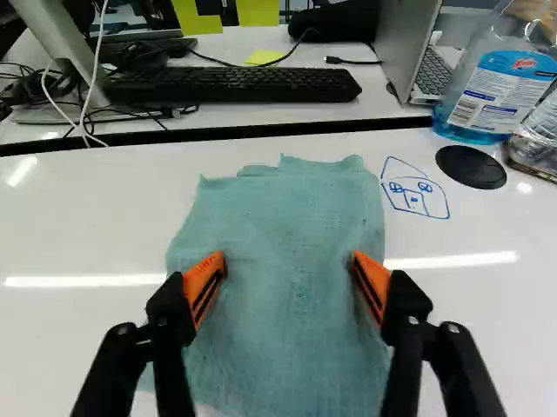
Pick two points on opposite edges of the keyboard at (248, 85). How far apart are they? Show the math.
Physical size: about 44.1 cm
Opposite edges: (106, 85), (359, 85)
Size in the image = 359 - 106 = 253 px
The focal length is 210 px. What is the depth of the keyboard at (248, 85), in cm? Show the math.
Depth = focal length * physical size / size in the image = 210 * 44.1 / 253 = 36.6 cm
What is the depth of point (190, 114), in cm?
35.9
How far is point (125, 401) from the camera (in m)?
0.091
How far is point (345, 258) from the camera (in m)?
0.186
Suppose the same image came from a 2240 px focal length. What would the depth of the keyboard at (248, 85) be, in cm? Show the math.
Depth = focal length * physical size / size in the image = 2240 * 44.1 / 253 = 390.5 cm
